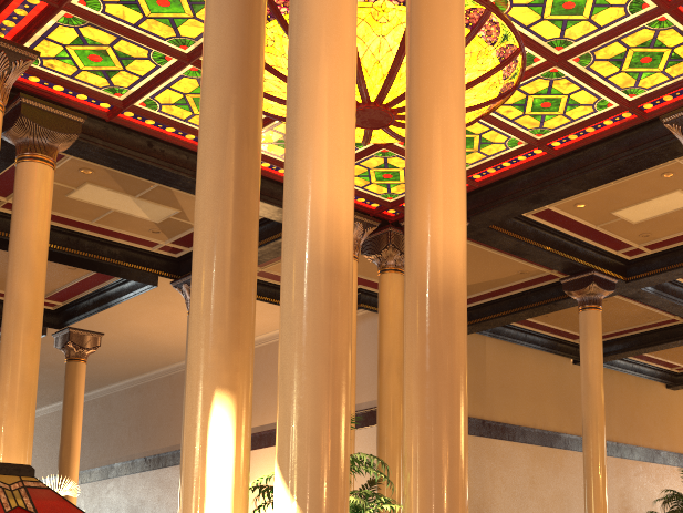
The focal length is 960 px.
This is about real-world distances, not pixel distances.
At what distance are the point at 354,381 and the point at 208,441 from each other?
714cm

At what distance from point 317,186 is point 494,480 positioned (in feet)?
45.9

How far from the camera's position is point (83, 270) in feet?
52.6

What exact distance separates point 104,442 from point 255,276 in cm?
1997

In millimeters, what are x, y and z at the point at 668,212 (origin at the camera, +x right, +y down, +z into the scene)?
(4476, -644, 13059)

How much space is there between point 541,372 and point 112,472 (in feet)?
35.4

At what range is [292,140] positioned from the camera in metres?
4.99

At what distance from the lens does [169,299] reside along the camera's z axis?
17762 mm

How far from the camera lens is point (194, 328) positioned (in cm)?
532

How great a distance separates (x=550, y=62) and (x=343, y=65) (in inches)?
198

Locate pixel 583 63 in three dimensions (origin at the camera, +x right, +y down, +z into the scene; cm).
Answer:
(237, -189, 966)

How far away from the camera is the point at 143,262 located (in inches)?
593

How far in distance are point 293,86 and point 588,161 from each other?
693 cm

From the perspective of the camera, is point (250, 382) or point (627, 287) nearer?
point (250, 382)

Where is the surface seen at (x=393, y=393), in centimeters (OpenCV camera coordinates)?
(69, 178, 1249)

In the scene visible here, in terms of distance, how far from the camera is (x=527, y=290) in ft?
53.8

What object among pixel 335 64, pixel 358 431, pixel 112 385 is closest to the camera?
pixel 335 64

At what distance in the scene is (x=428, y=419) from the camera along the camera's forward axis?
4986 millimetres

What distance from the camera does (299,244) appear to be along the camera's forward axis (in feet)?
15.6

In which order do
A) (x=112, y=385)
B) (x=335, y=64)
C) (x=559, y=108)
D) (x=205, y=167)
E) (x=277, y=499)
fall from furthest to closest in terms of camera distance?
(x=112, y=385) → (x=559, y=108) → (x=205, y=167) → (x=335, y=64) → (x=277, y=499)

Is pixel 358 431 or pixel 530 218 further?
pixel 358 431

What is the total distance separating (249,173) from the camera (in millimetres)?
5624
